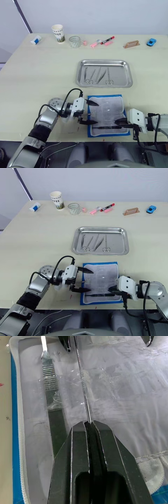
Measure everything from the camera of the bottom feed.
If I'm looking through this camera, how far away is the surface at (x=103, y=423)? 10.0 centimeters
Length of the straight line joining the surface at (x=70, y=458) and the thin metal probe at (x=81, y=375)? 8.2 centimeters
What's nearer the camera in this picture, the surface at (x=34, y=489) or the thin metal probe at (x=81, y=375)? The surface at (x=34, y=489)
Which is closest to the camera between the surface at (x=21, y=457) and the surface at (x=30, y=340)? The surface at (x=21, y=457)
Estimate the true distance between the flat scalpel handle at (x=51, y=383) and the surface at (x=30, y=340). 5.6 centimeters
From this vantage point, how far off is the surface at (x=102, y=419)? 10.8 centimeters
